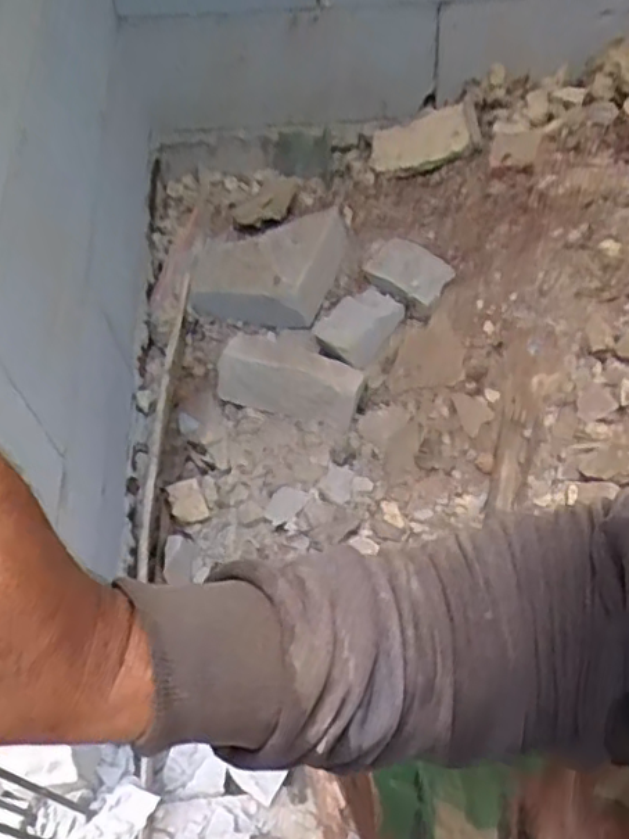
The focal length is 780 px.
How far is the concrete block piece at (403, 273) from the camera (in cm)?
118.7
